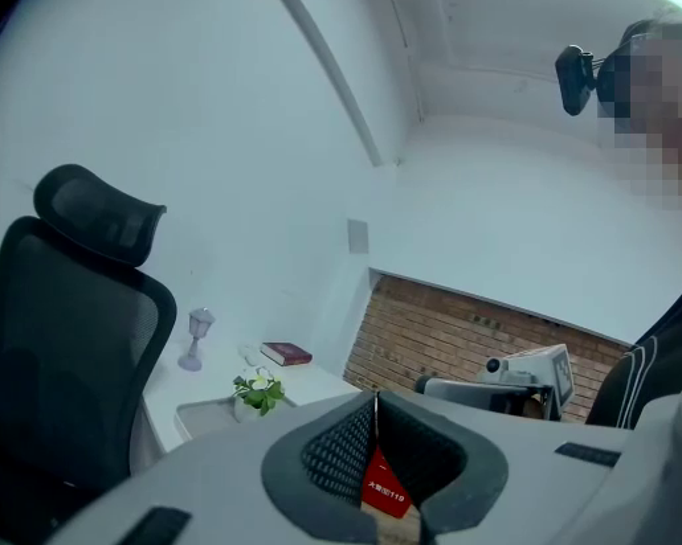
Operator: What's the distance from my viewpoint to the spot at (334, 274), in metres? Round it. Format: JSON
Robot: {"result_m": 1.28}
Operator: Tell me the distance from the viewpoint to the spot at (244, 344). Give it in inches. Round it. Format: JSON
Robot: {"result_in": 32}
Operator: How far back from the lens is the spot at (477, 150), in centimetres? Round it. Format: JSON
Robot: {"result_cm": 123}
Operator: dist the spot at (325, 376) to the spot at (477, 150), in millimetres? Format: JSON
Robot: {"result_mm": 1887}
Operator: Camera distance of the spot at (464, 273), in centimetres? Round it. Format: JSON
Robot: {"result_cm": 102}
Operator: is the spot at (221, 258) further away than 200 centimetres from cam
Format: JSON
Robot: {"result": false}
